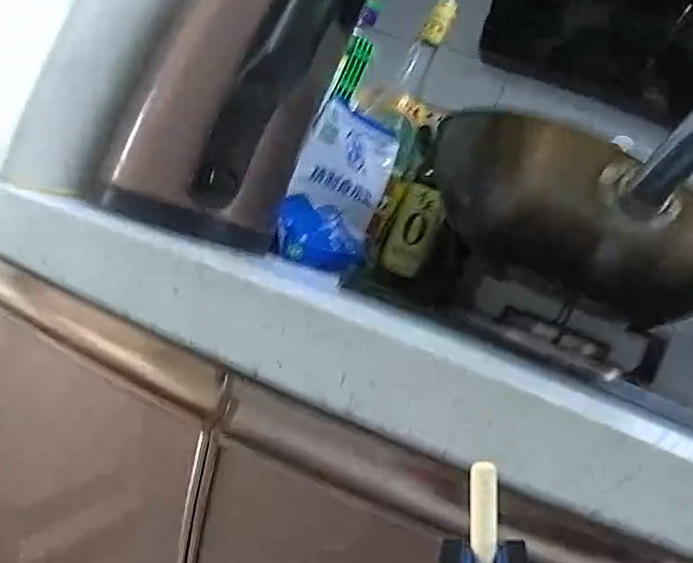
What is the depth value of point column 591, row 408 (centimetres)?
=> approximately 21.2 cm
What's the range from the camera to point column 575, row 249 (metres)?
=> approximately 0.427 m
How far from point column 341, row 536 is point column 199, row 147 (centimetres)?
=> approximately 25.1 cm
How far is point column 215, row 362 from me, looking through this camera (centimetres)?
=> approximately 27.6 cm
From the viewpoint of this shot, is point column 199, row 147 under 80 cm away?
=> yes
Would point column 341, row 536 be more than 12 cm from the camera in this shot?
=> yes
